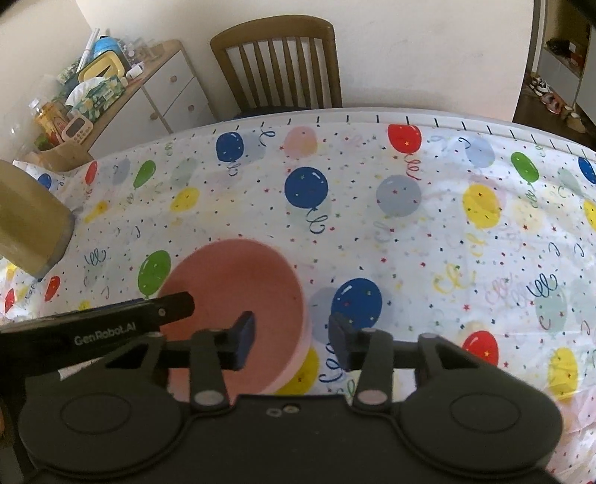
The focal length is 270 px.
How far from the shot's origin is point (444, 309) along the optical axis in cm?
18.8

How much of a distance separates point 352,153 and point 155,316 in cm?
24.6

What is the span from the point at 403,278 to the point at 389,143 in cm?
15.9

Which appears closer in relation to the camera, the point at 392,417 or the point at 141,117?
the point at 392,417

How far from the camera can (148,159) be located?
0.366m

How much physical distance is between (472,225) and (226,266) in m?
0.216

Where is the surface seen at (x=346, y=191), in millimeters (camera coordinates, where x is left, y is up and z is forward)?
(-53, 60, 261)

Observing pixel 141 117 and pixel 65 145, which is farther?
pixel 141 117

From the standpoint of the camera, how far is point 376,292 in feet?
0.685

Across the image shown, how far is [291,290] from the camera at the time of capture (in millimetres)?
163

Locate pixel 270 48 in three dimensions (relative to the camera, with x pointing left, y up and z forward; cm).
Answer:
(7.1, 70.0, 75.5)

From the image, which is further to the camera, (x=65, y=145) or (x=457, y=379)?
(x=65, y=145)

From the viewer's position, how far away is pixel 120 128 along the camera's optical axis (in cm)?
56.7

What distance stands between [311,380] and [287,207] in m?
0.161

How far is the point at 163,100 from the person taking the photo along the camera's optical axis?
71.8 centimetres

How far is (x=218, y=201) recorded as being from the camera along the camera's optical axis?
0.961ft

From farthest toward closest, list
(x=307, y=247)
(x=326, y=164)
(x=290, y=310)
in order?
(x=326, y=164) > (x=307, y=247) > (x=290, y=310)

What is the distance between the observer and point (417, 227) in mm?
226

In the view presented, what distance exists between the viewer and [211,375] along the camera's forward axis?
0.212 ft

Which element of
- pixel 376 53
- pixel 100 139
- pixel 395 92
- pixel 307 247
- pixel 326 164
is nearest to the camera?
pixel 307 247

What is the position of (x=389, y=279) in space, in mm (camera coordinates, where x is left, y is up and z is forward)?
(-78, -21, 211)

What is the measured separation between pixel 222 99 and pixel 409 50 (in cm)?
74.5

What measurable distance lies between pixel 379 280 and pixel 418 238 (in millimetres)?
53
